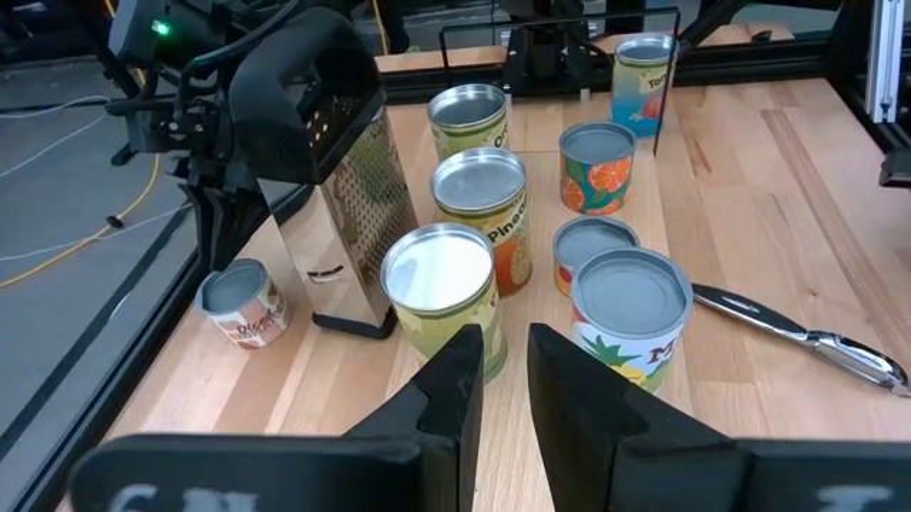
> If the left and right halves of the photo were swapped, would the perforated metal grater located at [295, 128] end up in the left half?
no
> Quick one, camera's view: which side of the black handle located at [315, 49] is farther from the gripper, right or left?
left
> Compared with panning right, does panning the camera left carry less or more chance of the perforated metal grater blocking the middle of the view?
more
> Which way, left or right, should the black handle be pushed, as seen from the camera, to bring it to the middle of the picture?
right
